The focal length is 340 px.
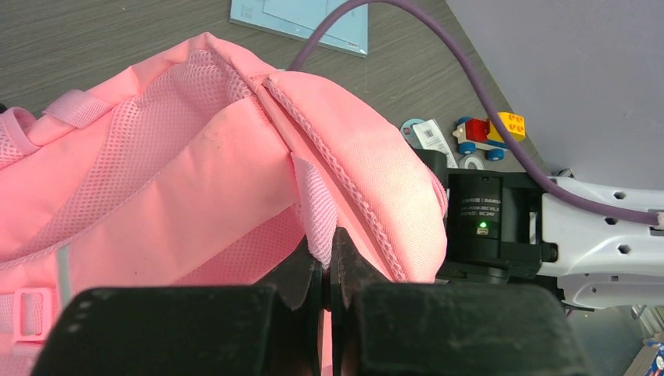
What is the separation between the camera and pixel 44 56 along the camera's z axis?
0.387m

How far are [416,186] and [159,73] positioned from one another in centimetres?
16.5

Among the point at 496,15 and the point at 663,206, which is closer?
the point at 663,206

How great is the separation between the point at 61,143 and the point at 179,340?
0.233m

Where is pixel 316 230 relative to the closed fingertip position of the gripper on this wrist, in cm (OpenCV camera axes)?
(-0.2, -0.4, -3.5)

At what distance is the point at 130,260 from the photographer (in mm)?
187

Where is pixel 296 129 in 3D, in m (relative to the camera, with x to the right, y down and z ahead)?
(-0.017, -0.028, 0.162)

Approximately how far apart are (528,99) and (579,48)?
0.400ft

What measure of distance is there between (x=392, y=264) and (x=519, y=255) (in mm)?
115

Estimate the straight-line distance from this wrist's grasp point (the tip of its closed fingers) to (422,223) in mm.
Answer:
49

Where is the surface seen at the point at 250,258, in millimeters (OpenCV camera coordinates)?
(-44, 38, 184)

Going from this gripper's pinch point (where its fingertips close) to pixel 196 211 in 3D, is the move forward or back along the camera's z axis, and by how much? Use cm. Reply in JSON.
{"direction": "forward", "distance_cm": 2.8}

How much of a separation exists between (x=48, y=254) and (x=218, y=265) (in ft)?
0.334

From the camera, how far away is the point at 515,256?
218 millimetres

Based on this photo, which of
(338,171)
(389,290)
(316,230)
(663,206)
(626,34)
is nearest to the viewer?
(389,290)

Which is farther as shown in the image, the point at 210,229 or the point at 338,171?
the point at 210,229

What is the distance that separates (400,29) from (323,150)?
0.538m

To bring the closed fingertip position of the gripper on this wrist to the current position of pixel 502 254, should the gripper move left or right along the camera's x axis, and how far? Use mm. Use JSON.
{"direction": "right", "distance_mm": 116}

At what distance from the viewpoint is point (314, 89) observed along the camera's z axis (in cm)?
17.2

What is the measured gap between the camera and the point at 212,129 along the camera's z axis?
0.547 ft

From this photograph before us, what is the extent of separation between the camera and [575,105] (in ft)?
1.984

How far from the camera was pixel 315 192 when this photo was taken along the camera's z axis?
0.419 feet

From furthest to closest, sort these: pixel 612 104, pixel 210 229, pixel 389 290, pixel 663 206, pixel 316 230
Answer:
1. pixel 612 104
2. pixel 663 206
3. pixel 210 229
4. pixel 316 230
5. pixel 389 290

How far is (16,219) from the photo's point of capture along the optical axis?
19.8cm

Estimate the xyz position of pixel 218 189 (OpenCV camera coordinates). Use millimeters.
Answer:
(-58, 1, 172)

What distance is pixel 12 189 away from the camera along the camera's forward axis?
196mm

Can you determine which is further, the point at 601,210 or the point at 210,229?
the point at 601,210
